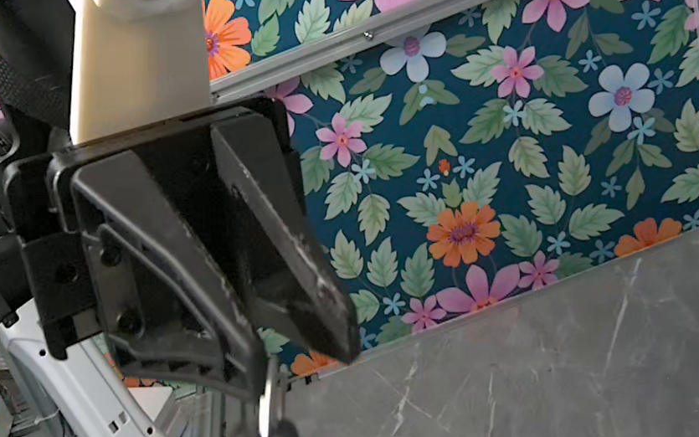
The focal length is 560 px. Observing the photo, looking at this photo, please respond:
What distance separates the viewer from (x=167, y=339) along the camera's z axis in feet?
0.566

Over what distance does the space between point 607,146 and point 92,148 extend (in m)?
0.800

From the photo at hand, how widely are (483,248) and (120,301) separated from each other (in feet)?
2.439

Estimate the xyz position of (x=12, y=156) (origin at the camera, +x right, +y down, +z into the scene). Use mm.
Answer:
(-165, -28, 254)

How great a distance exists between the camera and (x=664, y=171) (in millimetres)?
873

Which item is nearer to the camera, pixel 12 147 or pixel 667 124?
pixel 12 147

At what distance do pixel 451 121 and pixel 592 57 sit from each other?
0.198 meters

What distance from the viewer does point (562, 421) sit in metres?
0.653

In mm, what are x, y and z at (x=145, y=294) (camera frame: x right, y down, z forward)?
(-63, 21, 170)

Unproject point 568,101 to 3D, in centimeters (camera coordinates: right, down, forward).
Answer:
(29.1, -15.5, 80.8)

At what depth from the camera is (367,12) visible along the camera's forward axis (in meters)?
0.707

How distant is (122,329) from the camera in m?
0.175

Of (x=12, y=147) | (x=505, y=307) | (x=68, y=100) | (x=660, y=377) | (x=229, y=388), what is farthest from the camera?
(x=505, y=307)

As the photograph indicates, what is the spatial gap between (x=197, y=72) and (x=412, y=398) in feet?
1.959

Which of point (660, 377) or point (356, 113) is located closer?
point (660, 377)

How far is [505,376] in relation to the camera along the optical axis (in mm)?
718

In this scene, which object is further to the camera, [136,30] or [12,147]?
[12,147]

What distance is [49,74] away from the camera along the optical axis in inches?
8.48

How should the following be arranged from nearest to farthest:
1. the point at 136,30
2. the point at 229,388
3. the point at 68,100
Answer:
the point at 229,388, the point at 136,30, the point at 68,100

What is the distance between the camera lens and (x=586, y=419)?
64.9 cm

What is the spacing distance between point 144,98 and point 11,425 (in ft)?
2.953

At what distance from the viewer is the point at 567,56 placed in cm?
78.2

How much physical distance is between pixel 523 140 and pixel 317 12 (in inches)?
13.02
